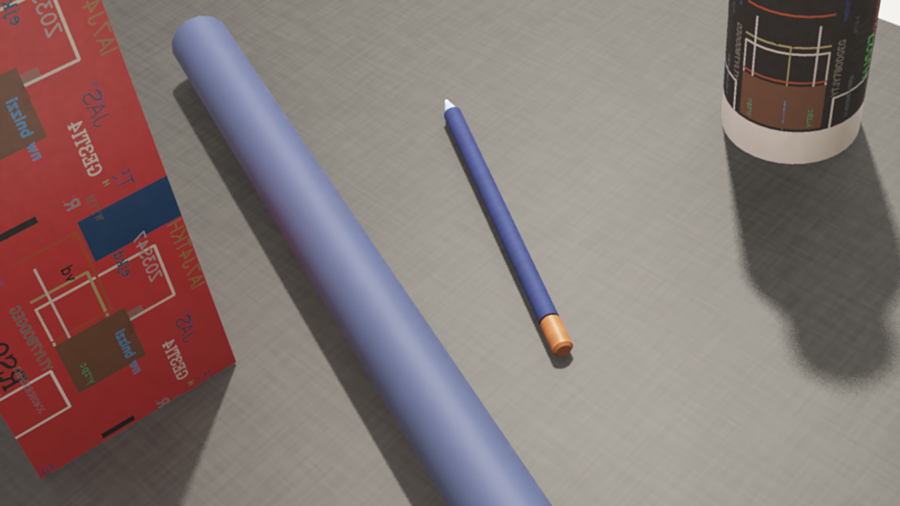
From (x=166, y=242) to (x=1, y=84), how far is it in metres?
0.075

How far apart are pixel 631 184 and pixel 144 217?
0.181 meters

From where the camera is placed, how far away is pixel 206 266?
43.9 cm

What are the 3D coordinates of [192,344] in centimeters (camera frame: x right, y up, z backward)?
(-8.2, -2.9, -38.8)

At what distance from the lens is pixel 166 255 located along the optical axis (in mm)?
361

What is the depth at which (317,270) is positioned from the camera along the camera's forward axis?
0.403 m

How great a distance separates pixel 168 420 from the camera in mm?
392

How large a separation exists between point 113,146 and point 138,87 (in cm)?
19.9

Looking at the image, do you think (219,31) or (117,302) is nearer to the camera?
(117,302)

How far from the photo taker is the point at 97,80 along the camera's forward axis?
31.5 centimetres

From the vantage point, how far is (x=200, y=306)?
381mm

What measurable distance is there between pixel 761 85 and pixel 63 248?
0.782 feet

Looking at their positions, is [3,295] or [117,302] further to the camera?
[117,302]

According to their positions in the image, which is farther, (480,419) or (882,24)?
(882,24)

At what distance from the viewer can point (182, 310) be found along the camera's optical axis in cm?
37.7

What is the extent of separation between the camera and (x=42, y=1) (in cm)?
29.4

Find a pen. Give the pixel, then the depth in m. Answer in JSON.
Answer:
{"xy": [508, 234], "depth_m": 0.424}

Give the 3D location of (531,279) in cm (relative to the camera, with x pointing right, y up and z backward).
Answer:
(2.7, -0.9, -40.8)
